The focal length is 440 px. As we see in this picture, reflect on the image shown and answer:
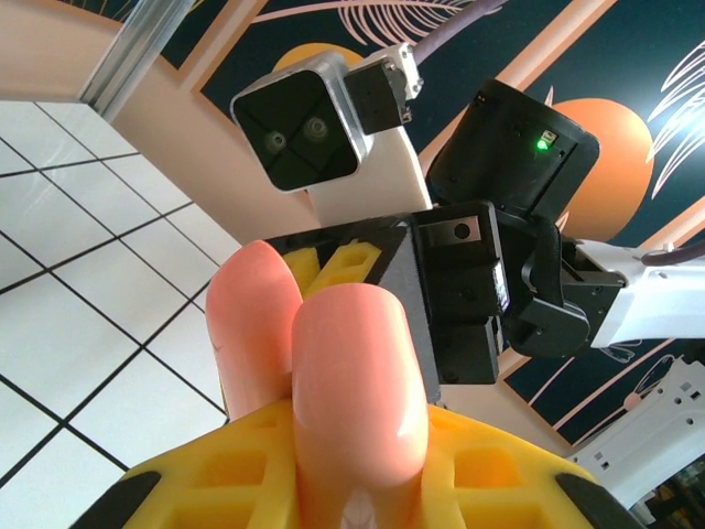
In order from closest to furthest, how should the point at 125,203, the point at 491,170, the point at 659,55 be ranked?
1. the point at 491,170
2. the point at 125,203
3. the point at 659,55

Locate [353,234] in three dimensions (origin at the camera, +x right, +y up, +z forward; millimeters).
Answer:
(1, 12, 158)

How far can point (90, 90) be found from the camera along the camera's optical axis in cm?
64.2

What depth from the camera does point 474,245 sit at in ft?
0.54

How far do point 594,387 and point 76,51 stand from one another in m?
0.95

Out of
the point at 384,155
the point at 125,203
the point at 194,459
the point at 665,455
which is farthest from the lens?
the point at 125,203

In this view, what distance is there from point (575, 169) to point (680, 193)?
57.6cm

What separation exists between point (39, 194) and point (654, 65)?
773 millimetres

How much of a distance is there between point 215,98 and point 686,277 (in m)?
0.63

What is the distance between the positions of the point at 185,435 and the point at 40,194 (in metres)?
0.27

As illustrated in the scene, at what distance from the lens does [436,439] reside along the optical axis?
0.237 feet

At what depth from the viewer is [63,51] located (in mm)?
546

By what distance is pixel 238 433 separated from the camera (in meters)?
0.07

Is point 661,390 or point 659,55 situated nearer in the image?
point 661,390

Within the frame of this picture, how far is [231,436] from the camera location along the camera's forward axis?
0.07 meters

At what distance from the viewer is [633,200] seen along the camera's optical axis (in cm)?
66.0

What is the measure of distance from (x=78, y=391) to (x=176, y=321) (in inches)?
5.21

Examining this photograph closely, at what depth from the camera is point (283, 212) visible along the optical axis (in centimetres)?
70.9

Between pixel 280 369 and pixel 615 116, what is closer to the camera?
pixel 280 369

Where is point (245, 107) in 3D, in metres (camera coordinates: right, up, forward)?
(-0.038, 0.058, 0.158)

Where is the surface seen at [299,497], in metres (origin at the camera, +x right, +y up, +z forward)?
(-0.007, -0.033, 0.062)

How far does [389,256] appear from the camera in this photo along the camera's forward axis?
0.13m

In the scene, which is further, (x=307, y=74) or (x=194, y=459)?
(x=307, y=74)
